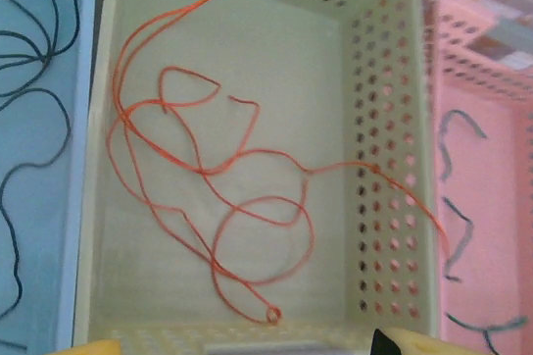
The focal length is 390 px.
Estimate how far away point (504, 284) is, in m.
0.38
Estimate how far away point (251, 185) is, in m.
0.29
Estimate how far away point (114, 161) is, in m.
0.26
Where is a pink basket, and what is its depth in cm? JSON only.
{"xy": [502, 184], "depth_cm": 40.1}
